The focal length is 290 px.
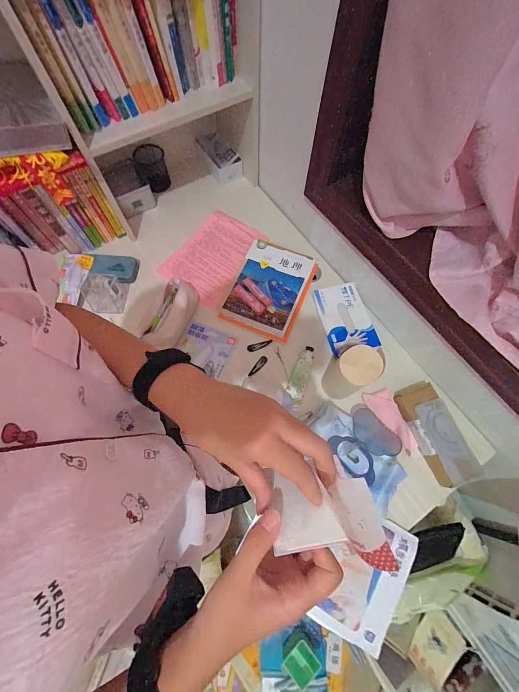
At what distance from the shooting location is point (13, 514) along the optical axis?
0.494 ft

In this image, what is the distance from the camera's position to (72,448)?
0.193 m

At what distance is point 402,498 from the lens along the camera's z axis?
1.960 feet

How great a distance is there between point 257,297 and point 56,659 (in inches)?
26.69

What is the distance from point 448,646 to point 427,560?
502 mm

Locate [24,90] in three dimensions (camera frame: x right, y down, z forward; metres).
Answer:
(-0.474, -0.516, 0.587)

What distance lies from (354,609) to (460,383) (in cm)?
49.2

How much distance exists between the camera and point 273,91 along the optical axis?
2.373 feet

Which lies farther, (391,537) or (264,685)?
(264,685)

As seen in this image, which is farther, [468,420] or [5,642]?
[468,420]

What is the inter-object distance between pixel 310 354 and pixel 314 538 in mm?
497

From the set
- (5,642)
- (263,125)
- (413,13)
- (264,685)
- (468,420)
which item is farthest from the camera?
(264,685)

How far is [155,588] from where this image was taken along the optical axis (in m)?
0.335

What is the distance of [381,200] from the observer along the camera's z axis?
0.560 meters

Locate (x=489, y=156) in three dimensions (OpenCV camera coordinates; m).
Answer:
(0.304, -0.251, 0.384)

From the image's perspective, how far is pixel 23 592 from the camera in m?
0.140

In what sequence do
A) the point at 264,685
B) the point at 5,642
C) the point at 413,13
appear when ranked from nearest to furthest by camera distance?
the point at 5,642
the point at 413,13
the point at 264,685

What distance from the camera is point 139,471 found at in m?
0.251

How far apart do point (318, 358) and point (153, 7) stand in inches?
29.56

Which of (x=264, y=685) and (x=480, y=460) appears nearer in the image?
(x=480, y=460)

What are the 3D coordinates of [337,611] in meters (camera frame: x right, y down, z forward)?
(0.139, 0.475, 0.519)

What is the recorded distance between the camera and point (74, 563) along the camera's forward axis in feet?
0.536

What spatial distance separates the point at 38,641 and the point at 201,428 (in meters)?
0.141
